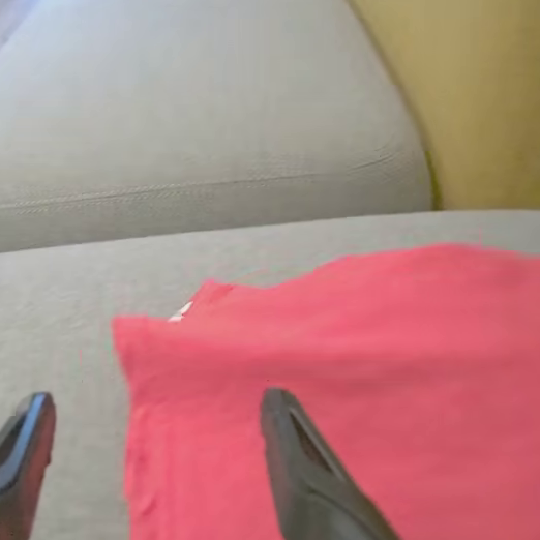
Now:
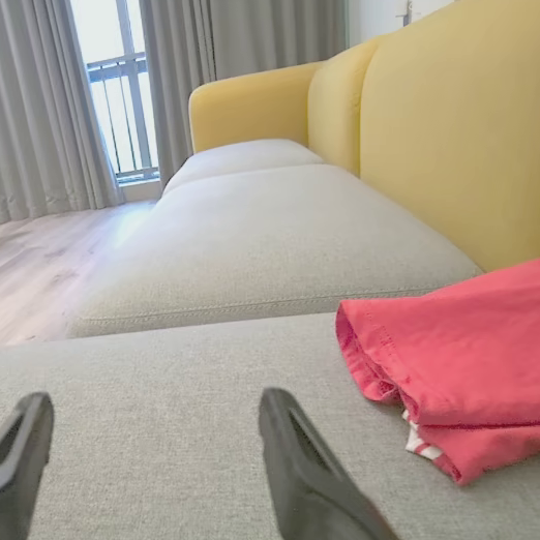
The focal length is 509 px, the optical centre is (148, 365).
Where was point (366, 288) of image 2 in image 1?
[254, 172]
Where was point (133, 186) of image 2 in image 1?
out of view
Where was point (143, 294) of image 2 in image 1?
out of view
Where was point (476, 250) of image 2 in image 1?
[417, 96]
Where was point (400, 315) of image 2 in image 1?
[181, 363]
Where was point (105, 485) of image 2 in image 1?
out of view
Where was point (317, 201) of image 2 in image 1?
out of view
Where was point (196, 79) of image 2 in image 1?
out of view
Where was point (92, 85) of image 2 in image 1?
out of view
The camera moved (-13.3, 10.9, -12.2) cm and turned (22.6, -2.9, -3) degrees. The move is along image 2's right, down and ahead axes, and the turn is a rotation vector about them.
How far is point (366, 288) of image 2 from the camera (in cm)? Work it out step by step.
Match in image 1: (254, 172)
Lens distortion: small
Corrected for the turn = (254, 172) rotated by (-22.6, 2.9, 3) degrees = (278, 386)
Disparity in y = 386 - 288 = 98 px
Pixels from centre = 386 - 365 = 21 px
Depth = (focal length * move down - pixels from centre * move ahead) / disparity = (509 * 10.9 - 21 * (-12.2)) / 98 = (5548.1 - (-256.2)) / 98 = 5804.3 / 98 = 59.2 cm
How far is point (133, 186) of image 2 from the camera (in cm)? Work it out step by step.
Match in image 1: out of view, so can't triangulate
Depth by eye ≈ 373.5 cm
